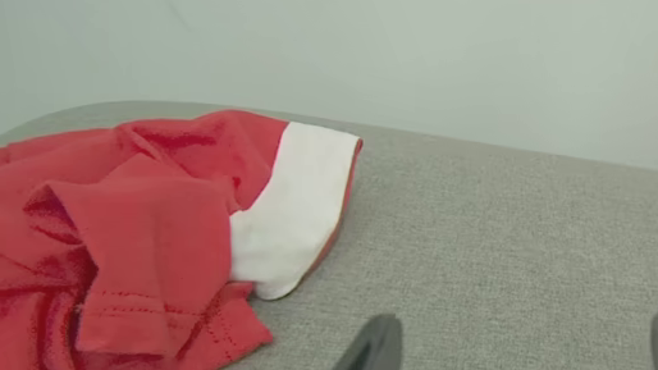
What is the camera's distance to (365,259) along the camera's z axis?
298mm

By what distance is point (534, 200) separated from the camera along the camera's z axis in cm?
35.4

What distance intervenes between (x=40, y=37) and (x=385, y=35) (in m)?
0.332

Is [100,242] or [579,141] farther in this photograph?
[579,141]

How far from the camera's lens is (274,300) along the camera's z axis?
10.79 inches

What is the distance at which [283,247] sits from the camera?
0.279m

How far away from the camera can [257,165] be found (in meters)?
0.319

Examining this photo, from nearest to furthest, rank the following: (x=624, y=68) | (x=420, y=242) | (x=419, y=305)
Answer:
1. (x=419, y=305)
2. (x=420, y=242)
3. (x=624, y=68)

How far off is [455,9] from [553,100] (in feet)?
0.402

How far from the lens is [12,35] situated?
0.726 meters

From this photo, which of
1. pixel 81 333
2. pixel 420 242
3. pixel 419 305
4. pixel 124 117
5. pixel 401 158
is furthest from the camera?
pixel 124 117

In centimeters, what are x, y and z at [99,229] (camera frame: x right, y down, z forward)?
(-6.8, 1.5, 21.8)

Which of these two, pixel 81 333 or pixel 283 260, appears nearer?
pixel 81 333

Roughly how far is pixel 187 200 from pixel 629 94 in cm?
46.9

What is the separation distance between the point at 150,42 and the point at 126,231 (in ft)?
1.634

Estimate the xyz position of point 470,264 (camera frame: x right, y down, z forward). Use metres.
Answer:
(0.065, 0.036, 0.290)

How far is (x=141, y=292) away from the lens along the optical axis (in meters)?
0.213

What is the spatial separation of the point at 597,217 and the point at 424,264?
117 mm

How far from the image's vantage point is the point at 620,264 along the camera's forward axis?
0.286m

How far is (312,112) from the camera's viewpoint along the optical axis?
66.9 centimetres

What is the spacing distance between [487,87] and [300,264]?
39.0 centimetres

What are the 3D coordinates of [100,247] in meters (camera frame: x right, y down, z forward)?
(-0.067, 0.020, 0.214)

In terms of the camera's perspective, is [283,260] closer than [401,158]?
Yes
